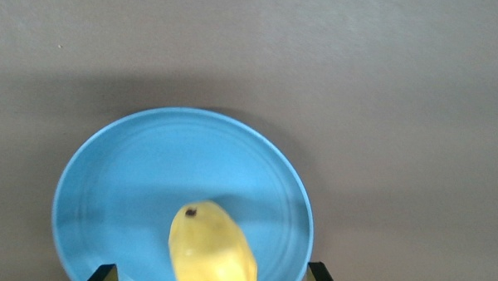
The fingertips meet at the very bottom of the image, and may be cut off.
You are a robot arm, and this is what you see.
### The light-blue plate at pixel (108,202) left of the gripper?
Yes

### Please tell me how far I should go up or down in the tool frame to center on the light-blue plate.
Looks like 0.01 meters up.

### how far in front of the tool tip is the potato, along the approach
0.05 meters.

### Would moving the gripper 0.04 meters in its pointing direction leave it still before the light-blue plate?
Yes

